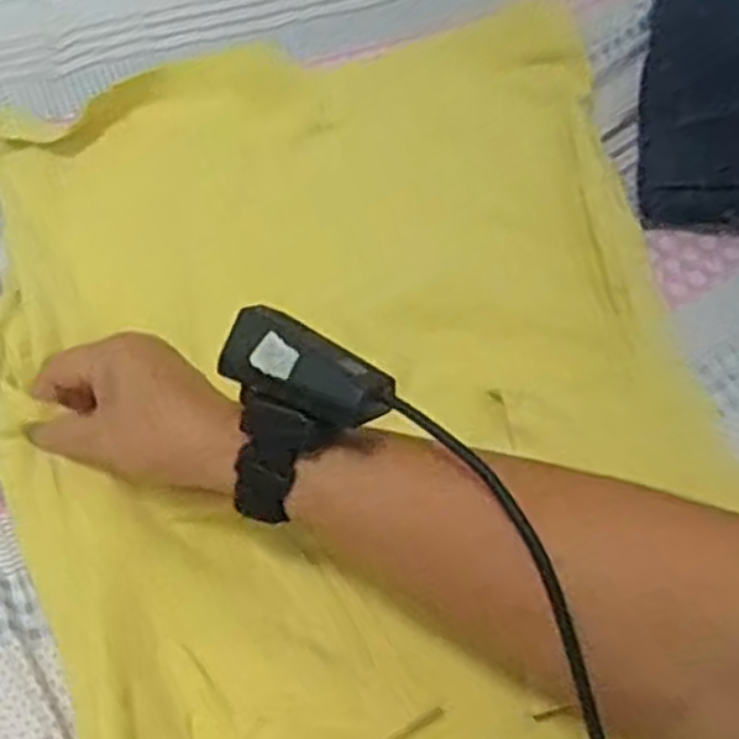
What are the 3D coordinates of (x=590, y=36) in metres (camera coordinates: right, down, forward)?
(0.157, -0.242, 0.709)

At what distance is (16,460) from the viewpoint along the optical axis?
0.425 meters

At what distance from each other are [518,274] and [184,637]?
0.284m

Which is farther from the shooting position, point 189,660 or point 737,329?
point 737,329

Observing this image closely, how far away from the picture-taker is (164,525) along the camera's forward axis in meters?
0.418

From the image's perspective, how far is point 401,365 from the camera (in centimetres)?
50.6

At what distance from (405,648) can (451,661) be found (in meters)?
0.021

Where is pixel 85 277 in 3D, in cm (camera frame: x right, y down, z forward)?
(-17.3, -5.5, 52.7)

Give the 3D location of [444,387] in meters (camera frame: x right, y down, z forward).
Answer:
(0.039, 0.011, 0.499)

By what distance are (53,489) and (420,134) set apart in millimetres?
338

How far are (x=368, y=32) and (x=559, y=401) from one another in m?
0.379

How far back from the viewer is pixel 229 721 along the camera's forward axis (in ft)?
1.243

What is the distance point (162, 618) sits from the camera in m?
0.393

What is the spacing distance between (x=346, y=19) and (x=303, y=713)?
557 millimetres

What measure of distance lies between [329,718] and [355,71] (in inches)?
17.22

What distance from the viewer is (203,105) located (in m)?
0.621

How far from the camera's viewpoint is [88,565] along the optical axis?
39.6cm

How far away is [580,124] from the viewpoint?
2.003 feet

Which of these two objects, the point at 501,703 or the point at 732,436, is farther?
the point at 732,436

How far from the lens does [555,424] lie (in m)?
0.489
